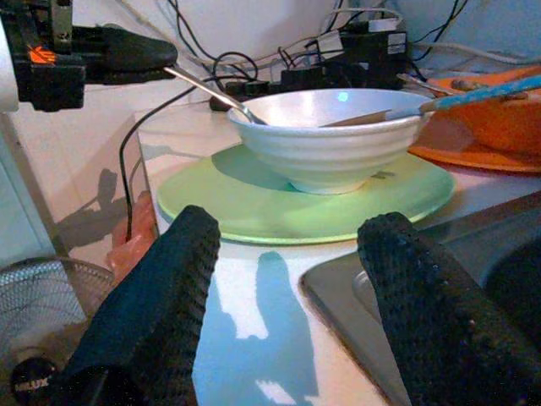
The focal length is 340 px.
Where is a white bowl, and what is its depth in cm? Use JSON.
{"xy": [324, 161], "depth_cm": 22.0}
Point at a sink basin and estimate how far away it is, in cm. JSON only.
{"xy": [494, 241], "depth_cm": 20.8}
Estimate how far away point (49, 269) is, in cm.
73.0
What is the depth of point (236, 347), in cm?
15.4
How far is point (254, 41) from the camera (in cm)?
74.1
